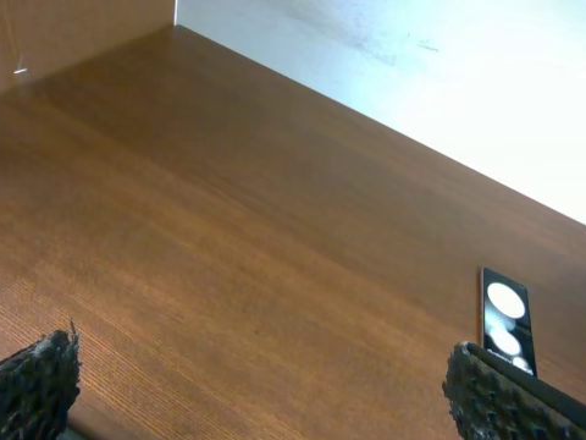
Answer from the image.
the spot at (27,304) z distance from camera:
14.4 in
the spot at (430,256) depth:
23.9 in
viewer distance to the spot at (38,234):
16.4 in
